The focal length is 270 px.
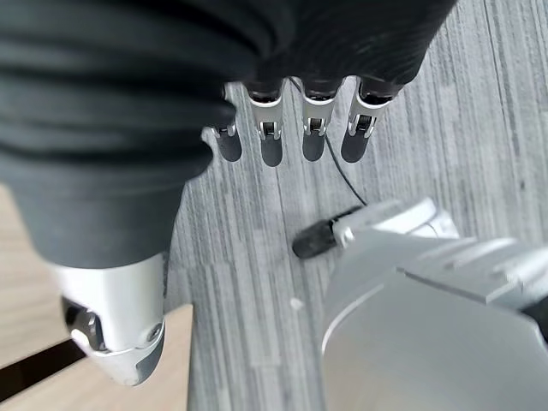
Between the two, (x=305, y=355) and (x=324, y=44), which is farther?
(x=305, y=355)

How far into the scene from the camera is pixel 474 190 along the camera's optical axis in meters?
0.563

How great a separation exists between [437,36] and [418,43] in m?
0.678

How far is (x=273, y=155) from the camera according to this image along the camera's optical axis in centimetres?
20.4

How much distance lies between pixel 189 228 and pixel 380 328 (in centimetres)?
54.8

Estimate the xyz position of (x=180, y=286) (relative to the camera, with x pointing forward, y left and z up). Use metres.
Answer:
(0.665, 0.198, -0.168)

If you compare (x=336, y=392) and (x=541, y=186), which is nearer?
(x=336, y=392)

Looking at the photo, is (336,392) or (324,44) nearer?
(324,44)

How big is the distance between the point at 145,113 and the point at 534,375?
16.3cm

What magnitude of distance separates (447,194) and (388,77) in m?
0.597

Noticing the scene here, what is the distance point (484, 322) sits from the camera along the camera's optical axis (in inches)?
5.31

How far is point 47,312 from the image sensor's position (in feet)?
1.236

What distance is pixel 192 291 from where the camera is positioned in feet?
2.168

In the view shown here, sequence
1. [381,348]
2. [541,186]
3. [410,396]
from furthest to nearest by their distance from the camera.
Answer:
[541,186] > [381,348] > [410,396]

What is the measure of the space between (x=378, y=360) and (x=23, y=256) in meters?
0.433

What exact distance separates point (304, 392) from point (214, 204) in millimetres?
486

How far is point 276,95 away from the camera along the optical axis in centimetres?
14.2

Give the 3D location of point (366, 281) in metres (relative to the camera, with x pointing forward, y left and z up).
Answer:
(0.233, -0.092, -0.054)

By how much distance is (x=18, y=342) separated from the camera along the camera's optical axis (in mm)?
333

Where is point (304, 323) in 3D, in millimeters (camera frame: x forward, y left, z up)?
(623, -100, -242)

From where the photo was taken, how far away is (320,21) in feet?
0.195

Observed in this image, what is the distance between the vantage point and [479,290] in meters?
0.153

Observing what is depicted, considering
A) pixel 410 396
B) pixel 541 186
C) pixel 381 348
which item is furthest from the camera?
pixel 541 186
